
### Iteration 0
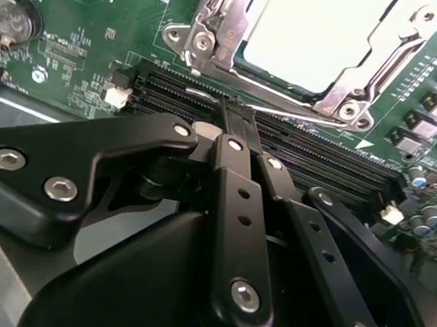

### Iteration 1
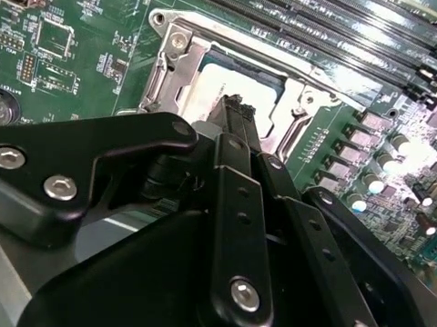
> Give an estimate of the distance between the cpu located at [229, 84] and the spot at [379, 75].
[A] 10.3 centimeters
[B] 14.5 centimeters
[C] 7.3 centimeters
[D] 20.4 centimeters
[C]
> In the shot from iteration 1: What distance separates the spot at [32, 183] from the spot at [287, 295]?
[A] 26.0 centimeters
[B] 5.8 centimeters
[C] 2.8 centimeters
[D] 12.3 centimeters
[B]
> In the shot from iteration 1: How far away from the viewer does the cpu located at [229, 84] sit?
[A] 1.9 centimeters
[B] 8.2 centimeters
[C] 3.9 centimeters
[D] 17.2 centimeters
[D]
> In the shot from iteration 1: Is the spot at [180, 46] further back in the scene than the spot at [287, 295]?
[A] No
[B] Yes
[B]
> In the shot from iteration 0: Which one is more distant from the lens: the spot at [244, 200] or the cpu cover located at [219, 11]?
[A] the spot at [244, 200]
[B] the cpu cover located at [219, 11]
[B]
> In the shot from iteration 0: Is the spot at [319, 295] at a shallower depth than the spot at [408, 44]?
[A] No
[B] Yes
[B]
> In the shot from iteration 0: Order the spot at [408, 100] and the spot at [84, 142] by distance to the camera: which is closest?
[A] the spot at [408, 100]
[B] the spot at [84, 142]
[B]
